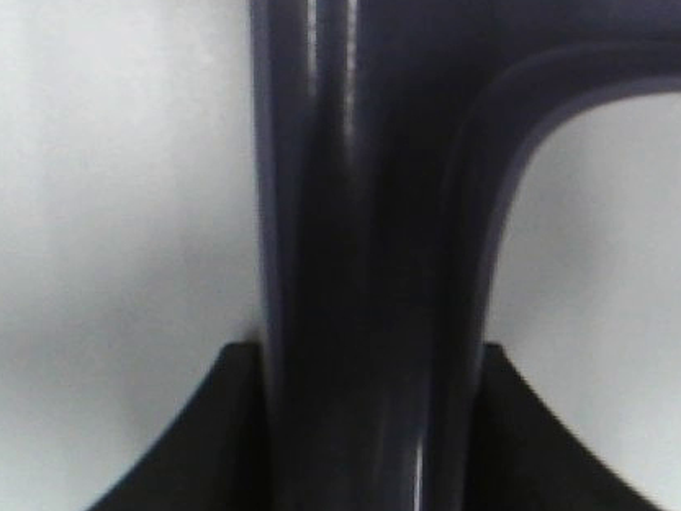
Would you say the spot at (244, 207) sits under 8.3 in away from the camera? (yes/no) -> Yes
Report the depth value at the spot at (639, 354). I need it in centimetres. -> Around 13.0 cm
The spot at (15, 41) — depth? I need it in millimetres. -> Around 106 mm
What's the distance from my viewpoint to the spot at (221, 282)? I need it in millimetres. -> Around 120 mm
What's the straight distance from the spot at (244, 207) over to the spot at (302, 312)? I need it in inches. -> Around 0.7 in
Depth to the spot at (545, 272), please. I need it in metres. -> Around 0.124 m
